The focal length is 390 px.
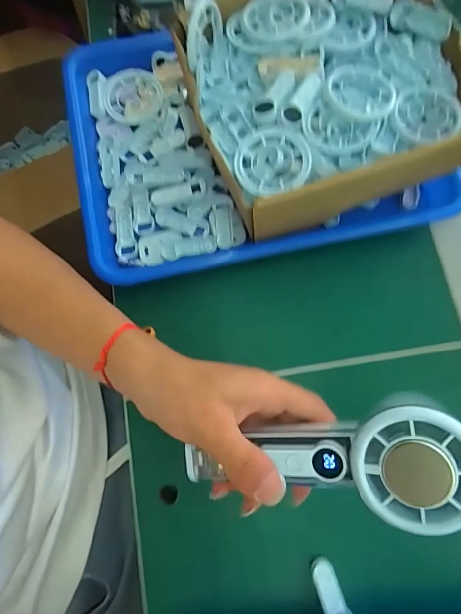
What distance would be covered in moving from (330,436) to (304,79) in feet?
0.886

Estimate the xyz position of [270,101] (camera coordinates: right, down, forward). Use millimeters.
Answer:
(31, -160, 310)

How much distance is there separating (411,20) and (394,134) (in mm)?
109

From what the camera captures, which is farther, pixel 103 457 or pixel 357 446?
pixel 103 457

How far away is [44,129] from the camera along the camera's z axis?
32.08 inches

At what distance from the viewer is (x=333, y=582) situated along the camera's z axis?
28.4cm

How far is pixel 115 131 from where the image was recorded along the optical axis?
0.391m

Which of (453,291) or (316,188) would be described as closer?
(316,188)

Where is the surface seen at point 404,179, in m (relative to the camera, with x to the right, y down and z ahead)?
(0.136, -0.099, 0.312)

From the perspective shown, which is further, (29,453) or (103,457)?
(103,457)

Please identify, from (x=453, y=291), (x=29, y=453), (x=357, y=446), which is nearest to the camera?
(x=357, y=446)

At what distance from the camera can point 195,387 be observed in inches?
8.71

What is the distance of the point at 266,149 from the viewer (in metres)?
0.311

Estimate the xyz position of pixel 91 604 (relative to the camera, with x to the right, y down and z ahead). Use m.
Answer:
(-0.133, 0.286, 0.369)

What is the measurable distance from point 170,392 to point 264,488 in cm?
7.2

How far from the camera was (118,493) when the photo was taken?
1.190 ft

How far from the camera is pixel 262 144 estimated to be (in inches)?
12.20

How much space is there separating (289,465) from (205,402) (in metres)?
0.057

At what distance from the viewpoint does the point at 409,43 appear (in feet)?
1.093

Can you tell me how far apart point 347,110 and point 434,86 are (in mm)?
82

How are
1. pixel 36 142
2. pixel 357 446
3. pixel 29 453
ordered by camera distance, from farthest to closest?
pixel 36 142 → pixel 29 453 → pixel 357 446

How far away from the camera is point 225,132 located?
320 millimetres

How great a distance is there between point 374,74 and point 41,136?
0.731 m
